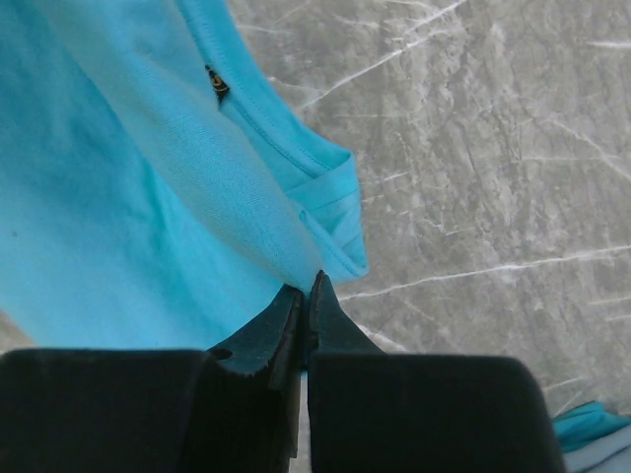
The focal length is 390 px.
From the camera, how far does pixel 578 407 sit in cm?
32.9

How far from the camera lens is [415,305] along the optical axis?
26.9 centimetres

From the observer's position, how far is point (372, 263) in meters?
0.254

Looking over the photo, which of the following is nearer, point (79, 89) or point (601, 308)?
point (79, 89)

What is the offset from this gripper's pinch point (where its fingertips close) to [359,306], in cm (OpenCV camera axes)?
(2.9, 3.0, 11.1)

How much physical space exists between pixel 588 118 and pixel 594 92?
0.057 ft

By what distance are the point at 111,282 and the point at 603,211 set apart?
32.9 cm

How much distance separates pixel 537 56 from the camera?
0.803 ft

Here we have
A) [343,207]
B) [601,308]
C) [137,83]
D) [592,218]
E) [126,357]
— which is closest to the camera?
[126,357]

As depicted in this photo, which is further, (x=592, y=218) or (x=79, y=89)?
(x=592, y=218)

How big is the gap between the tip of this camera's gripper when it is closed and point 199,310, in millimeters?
71

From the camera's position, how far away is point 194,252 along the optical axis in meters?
0.179

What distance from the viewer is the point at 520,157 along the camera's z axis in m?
0.259

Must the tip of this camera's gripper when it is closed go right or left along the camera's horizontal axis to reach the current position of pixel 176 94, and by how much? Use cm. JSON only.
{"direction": "left", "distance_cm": 4.0}

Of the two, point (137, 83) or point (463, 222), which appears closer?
point (137, 83)

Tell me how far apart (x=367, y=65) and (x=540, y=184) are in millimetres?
148

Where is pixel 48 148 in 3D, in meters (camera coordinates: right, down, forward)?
(-0.120, -0.038, 0.167)

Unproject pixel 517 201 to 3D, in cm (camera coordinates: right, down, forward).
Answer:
(13.4, -2.3, 26.7)

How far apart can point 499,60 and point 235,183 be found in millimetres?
202

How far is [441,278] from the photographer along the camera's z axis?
269 mm

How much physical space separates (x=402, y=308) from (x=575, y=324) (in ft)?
0.503

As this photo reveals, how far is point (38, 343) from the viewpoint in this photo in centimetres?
19.1

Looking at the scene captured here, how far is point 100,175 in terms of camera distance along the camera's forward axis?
0.571 ft

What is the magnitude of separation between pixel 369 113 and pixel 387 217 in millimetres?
65

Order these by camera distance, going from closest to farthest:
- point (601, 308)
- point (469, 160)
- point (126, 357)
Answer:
point (126, 357), point (469, 160), point (601, 308)

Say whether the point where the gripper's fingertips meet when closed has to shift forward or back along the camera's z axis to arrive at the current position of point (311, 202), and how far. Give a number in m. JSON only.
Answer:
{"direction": "forward", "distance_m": 0.078}

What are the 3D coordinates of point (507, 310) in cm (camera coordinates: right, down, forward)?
(13.7, 5.7, 28.8)
